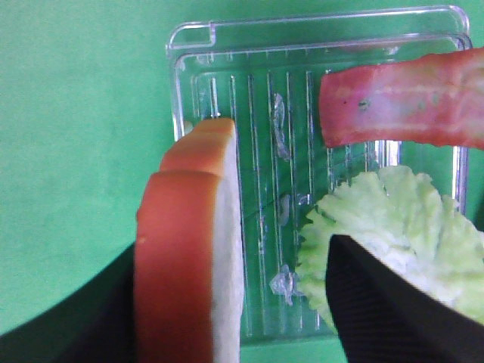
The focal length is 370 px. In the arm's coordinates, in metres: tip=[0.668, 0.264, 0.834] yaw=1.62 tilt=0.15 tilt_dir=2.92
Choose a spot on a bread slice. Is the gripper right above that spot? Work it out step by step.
Bread slice: pixel (189, 256)
Where the gripper would land: (230, 181)
Error right in the picture ≈ -0.013 m
Error up in the picture ≈ 0.017 m (measured in the arm's xy plane; from this camera angle, the point appears below the landing spot)
Picture right, in the arm's axes = (cos(yaw), sin(yaw)) = (cos(1.62), sin(1.62)) = (-0.049, 0.999)
Picture up, in the arm's axes = (-sin(yaw), cos(yaw)) = (-0.999, -0.049)
Move = error right × picture right + error up × picture up = -0.013 × (-0.049, 0.999) + 0.017 × (-0.999, -0.049) = (-0.016, -0.014) m
Goal = tip + move = (0.668, 0.264) + (-0.016, -0.014) = (0.652, 0.250) m
Length of the move = √((-0.016)² + (-0.014)²) = 0.021 m
Lined up (within 0.02 m)? 0.021 ≥ 0.02, so no
